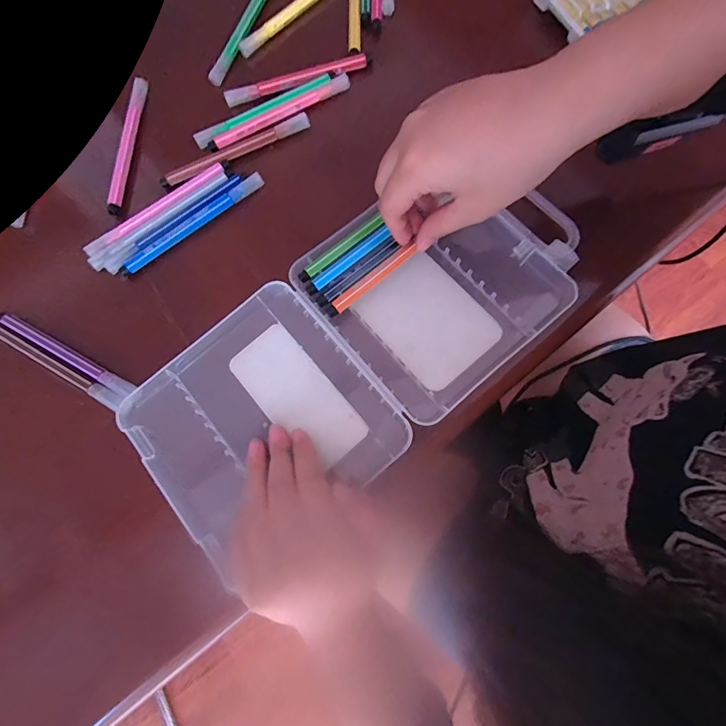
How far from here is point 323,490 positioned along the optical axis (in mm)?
247

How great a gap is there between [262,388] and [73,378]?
14.1 centimetres

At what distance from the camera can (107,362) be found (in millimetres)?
294

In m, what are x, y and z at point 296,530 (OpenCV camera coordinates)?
(-0.040, 0.101, 0.233)

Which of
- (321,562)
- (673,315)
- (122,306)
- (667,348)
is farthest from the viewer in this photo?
(673,315)

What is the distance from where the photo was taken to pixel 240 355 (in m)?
0.293

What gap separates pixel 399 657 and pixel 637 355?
10.41 inches

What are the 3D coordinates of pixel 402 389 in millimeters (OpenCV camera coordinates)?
(28, 19, 273)

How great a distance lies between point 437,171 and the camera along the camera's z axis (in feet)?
0.699

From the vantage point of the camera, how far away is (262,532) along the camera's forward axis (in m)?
0.231

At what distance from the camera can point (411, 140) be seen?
21.3cm

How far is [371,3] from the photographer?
0.356m

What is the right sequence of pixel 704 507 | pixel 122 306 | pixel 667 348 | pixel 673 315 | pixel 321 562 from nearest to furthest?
pixel 704 507 < pixel 321 562 < pixel 667 348 < pixel 122 306 < pixel 673 315

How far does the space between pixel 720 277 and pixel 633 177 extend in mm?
909

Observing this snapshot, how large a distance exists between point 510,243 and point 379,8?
25.5cm

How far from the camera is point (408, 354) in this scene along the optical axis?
0.285 metres

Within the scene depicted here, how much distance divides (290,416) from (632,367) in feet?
0.796

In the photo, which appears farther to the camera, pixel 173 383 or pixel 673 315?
pixel 673 315

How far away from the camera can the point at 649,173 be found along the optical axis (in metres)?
0.342

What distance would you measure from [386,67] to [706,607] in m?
0.443

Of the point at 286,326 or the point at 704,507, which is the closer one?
the point at 704,507

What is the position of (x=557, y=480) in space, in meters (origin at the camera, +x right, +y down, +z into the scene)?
(0.131, 0.079, 0.262)

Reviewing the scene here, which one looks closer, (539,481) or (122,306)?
(539,481)
